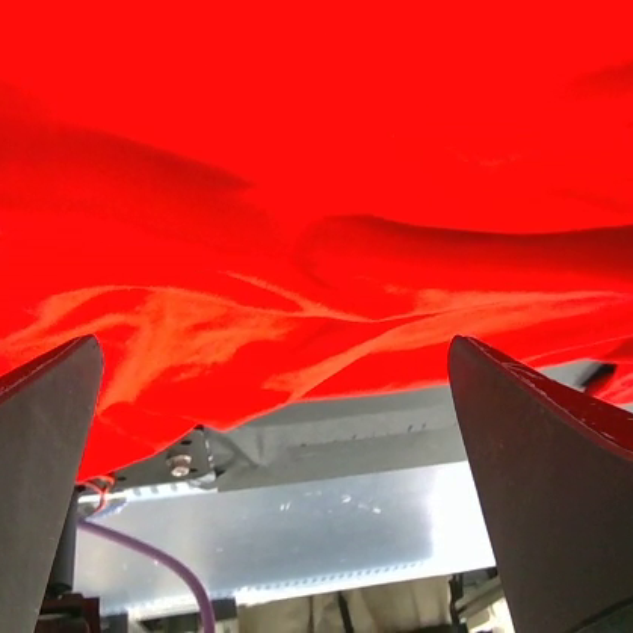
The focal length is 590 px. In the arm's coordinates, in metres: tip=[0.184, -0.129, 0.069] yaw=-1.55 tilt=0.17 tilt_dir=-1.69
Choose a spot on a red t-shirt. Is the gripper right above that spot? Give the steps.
Red t-shirt: at (283, 150)
Spot straight below the gripper: (246, 209)
Gap right in the picture ~ 0.011 m
Gap up in the picture ~ 0.020 m
Picture right, in the arm's axes = (cos(yaw), sin(yaw)) = (cos(-1.55), sin(-1.55)) = (0.021, -1.000)
Picture up, in the arm's axes = (-sin(yaw), cos(yaw)) = (1.000, 0.021)
Move = gap right * picture right + gap up * picture up = 0.011 * (0.021, -1.000) + 0.020 * (1.000, 0.021) = (0.020, -0.011) m
Goal = tip + move = (0.184, -0.129) + (0.020, -0.011) = (0.204, -0.140) m
Length of the move = sqrt(0.020**2 + (-0.011)**2) = 0.023 m
Lined up (within 0.02 m)? 0.023 >= 0.02, so no
